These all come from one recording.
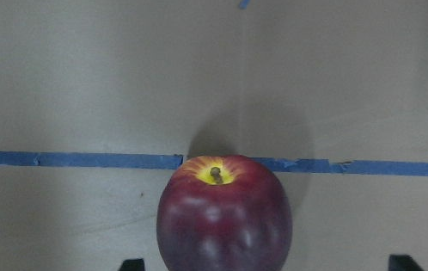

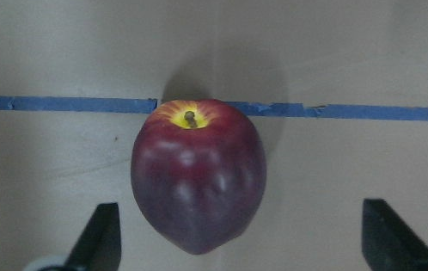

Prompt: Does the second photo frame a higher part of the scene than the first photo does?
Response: no

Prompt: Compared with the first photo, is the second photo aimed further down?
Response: yes

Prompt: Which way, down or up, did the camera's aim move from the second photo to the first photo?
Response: up

